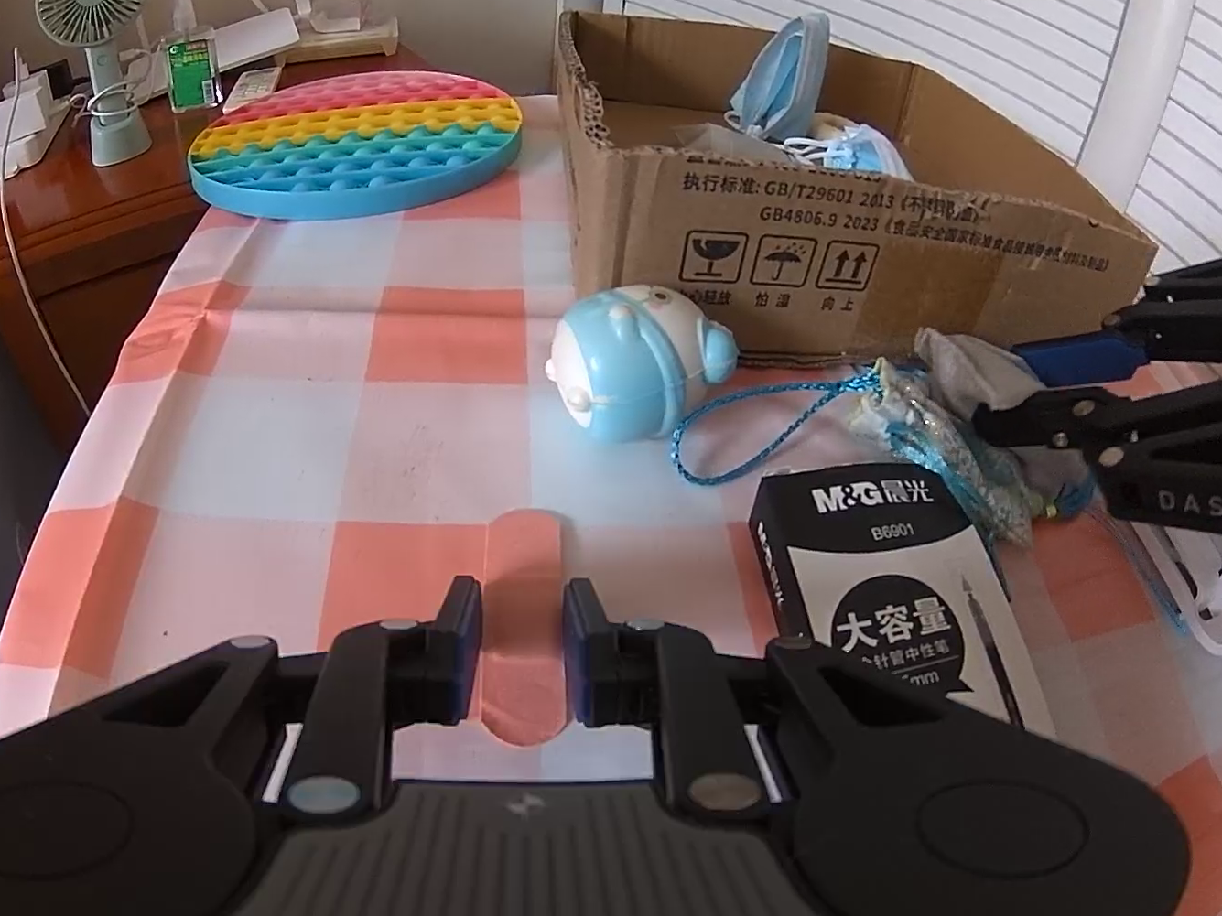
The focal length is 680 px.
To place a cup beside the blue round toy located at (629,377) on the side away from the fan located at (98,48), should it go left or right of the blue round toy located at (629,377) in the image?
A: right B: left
A: right

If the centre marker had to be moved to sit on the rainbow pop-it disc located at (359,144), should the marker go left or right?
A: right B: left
B: left

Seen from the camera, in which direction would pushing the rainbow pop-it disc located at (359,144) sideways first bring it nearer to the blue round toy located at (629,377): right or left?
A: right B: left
A: right

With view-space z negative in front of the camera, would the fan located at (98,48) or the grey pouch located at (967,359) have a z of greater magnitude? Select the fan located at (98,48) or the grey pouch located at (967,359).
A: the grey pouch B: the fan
B: the fan

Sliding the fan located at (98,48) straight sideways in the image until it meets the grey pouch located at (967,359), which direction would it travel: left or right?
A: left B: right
B: right

